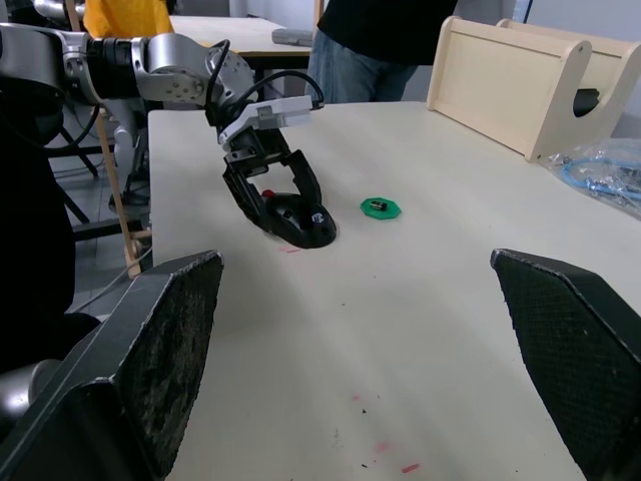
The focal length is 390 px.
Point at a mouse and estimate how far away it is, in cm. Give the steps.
Pixel: (298, 220)
Edges: (270, 220), (333, 220)
Size in the image = 333 - 270 = 63 px
Actual size ≈ 6.6 cm
Distance from the camera = focal length · actual size / size in the image = 390 · 6.6 / 63 = 40.9 cm
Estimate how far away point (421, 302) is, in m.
0.335
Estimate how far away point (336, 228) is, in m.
0.427
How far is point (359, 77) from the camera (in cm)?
108.0
